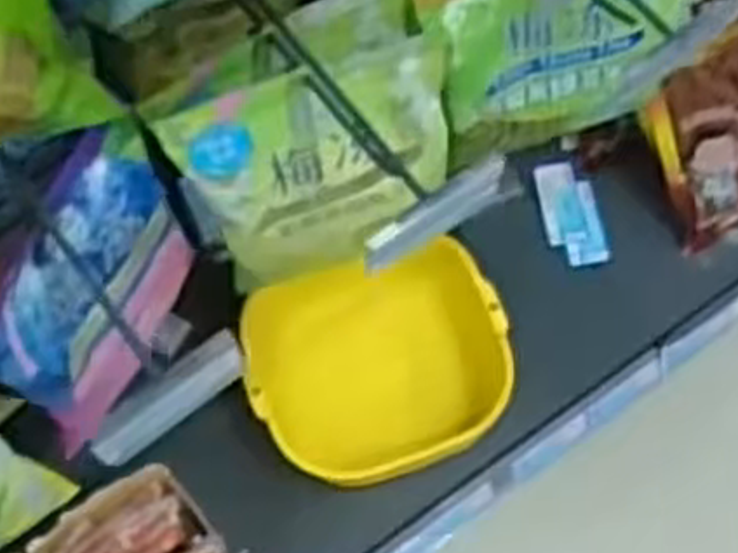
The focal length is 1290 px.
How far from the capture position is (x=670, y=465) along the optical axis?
1491mm

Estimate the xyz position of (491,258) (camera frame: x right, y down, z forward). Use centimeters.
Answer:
(11.7, -1.7, 122.5)

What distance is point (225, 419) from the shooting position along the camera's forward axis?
1128mm

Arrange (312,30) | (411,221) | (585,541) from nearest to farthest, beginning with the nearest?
(411,221) < (312,30) < (585,541)

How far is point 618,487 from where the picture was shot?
152.3cm

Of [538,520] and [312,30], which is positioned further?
[538,520]

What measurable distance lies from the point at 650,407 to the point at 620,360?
14.57 inches

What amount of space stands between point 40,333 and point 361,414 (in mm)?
444

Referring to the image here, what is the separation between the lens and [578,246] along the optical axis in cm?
119.4

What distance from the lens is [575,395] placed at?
1154 mm

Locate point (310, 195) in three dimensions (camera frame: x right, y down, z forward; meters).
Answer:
(-0.035, -0.049, 0.790)

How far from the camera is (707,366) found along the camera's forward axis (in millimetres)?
1472

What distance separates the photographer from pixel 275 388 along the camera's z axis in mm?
1145

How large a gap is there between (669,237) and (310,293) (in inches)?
13.18

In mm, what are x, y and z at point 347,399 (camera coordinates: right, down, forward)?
(-19, 108, 1138)

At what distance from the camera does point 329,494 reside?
3.697 ft

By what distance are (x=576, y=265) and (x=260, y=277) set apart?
439 millimetres

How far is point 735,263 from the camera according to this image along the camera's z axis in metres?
1.20

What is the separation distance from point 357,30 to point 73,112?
267 millimetres

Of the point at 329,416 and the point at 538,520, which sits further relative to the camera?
the point at 538,520

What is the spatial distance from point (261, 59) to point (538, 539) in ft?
3.14

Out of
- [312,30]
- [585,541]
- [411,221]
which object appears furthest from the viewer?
[585,541]

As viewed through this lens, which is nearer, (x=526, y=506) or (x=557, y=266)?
(x=557, y=266)
